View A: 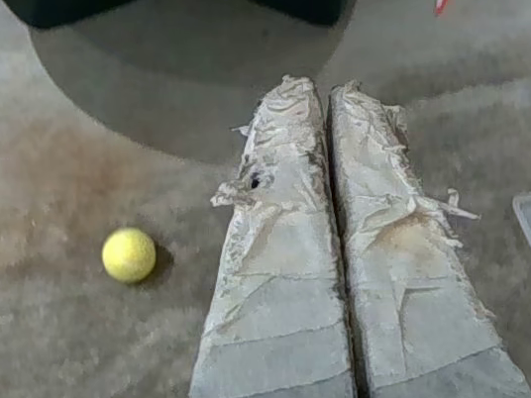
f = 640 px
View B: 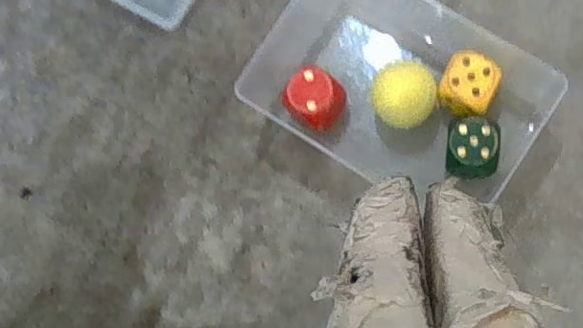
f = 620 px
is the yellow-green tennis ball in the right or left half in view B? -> Right.
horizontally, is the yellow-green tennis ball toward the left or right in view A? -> Left.
